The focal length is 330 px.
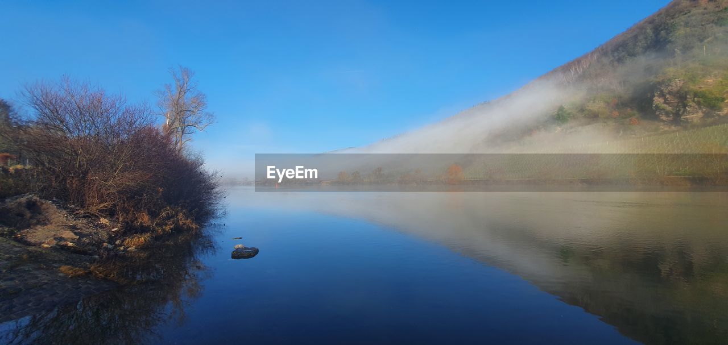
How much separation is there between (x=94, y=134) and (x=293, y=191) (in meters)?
46.4

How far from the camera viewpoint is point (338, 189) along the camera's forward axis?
202 ft

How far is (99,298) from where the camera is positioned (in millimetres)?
7203

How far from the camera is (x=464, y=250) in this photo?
39.3 feet

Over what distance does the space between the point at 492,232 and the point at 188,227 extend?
14223 mm

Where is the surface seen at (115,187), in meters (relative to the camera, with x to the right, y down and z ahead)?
(-8.77, 0.54, 11.70)

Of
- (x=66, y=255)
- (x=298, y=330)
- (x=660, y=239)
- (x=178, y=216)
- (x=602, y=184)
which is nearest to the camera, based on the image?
(x=298, y=330)

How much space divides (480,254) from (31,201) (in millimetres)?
14465

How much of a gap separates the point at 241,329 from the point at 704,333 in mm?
8188

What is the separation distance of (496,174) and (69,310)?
64147 millimetres

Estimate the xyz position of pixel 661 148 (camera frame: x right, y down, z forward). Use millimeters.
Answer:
(42120, -3460, 46938)

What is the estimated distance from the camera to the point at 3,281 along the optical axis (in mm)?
6906

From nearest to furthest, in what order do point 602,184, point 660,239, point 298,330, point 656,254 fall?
point 298,330, point 656,254, point 660,239, point 602,184

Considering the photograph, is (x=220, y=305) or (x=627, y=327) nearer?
(x=627, y=327)

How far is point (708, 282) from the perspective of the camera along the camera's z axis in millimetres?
8188

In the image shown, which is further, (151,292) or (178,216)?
(178,216)

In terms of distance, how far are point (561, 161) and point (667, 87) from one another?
29.2 meters

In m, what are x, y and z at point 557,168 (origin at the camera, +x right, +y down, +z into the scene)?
(31.59, -0.65, 54.12)

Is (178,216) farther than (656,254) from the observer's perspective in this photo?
Yes

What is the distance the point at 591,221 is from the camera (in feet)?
56.9

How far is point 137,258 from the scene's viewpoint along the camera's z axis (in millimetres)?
10523

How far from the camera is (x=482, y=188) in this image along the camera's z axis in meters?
54.4

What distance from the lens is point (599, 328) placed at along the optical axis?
609 cm
